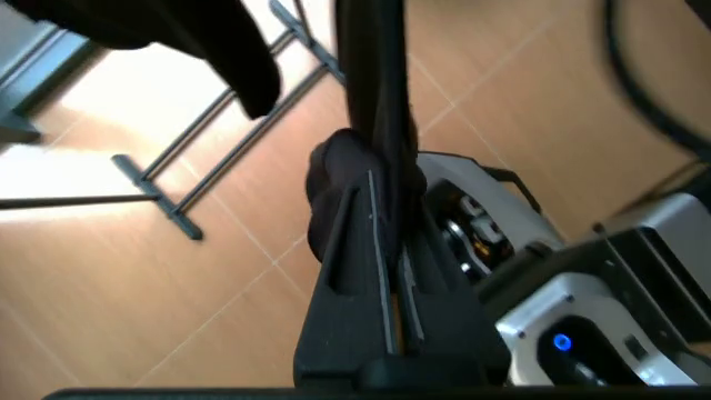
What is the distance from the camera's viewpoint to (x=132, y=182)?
120.3cm

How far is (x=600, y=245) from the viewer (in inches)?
14.67

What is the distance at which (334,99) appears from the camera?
1217 millimetres

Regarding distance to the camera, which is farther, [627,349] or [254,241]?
[254,241]

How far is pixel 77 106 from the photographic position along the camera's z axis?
1221 millimetres

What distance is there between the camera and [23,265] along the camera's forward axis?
1.25m

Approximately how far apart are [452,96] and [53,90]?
52.94 inches

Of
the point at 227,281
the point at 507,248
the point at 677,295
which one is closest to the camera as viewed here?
the point at 677,295

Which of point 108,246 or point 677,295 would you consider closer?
point 677,295

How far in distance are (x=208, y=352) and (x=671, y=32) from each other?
1904 millimetres

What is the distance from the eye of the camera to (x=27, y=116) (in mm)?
1213

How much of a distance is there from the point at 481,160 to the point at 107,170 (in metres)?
1.27

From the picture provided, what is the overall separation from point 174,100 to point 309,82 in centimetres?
45.8

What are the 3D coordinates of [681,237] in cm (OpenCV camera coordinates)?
(31.2, 3.6, 34.0)

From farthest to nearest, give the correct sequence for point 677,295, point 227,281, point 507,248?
point 227,281, point 507,248, point 677,295

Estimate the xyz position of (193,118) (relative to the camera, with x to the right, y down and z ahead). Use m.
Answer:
(-0.532, -0.272, 1.218)

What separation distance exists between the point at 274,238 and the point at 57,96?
2.885ft

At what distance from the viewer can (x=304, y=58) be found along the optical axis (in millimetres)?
1207

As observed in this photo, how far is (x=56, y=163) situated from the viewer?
1.23m

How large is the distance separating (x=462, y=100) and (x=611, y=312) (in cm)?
96.8

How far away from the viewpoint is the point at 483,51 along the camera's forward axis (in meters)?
1.19

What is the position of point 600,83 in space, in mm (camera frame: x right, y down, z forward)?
(830, -384, 1200)

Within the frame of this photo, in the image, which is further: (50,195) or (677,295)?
(50,195)
